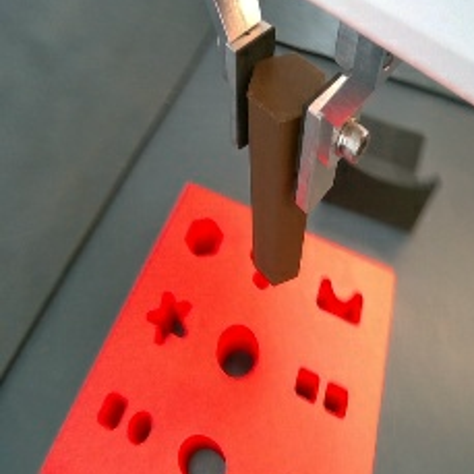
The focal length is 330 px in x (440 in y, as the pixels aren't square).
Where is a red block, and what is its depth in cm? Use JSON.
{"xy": [313, 346], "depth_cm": 28.4}
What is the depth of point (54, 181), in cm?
35.4
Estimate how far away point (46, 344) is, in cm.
32.5
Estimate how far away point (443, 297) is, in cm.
36.7
